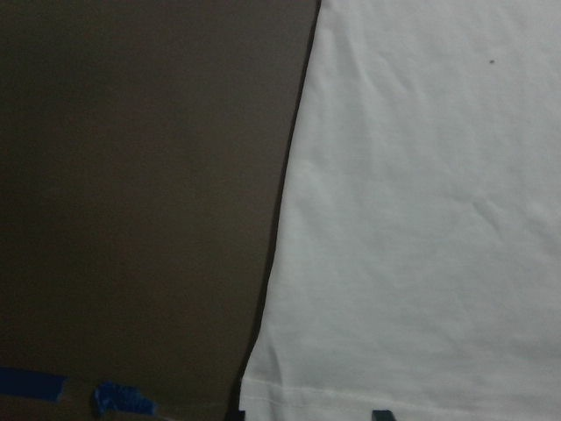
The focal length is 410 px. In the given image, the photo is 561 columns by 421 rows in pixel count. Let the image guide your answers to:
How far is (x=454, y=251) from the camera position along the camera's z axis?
0.200 m

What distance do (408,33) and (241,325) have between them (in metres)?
0.168

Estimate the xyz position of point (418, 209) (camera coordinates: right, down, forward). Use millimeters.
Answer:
(67, -2, 199)

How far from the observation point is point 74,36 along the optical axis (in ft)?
0.590

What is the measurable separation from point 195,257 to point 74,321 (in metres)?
0.055

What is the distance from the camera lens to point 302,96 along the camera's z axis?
0.642ft

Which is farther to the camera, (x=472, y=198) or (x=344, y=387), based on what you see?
(x=472, y=198)

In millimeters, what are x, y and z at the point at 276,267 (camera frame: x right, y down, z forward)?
(-2, 24, 184)

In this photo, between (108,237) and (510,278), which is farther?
(510,278)

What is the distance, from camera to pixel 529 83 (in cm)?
22.1

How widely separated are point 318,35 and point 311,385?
16.5 cm

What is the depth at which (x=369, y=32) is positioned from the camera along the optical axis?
20.6 centimetres

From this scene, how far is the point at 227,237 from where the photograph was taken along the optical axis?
182mm

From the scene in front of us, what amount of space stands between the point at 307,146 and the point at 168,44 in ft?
0.260

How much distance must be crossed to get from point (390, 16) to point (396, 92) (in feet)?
0.135

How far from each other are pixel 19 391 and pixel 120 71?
0.139 metres

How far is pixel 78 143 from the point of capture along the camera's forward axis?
0.175 meters

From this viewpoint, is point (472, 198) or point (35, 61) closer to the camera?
point (35, 61)

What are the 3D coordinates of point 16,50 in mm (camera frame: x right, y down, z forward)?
(-114, -70, 175)

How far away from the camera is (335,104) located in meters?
0.198

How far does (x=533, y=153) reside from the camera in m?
0.215
